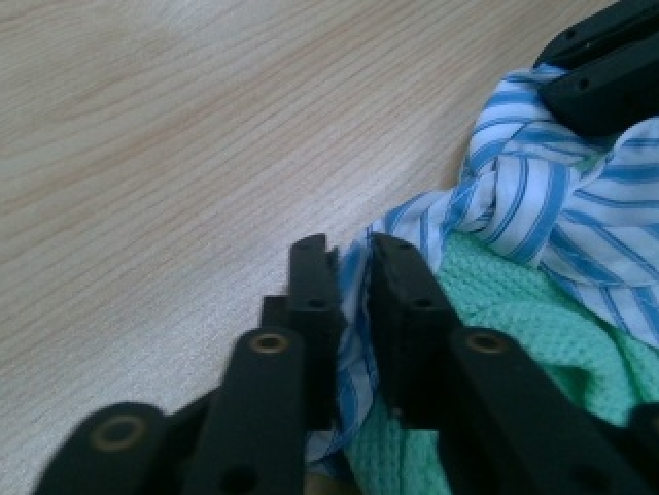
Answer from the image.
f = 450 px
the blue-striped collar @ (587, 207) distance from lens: 10.7 cm
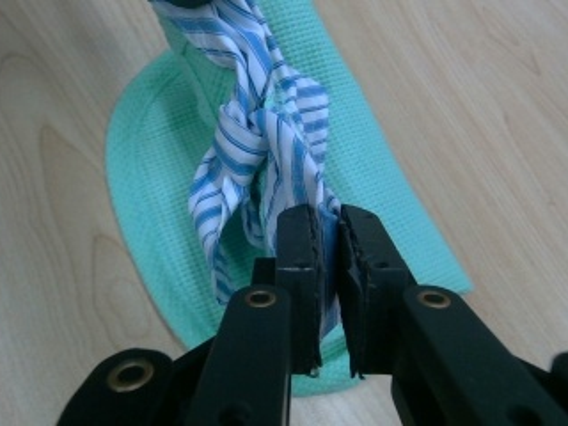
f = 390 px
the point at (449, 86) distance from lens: 22.8 cm
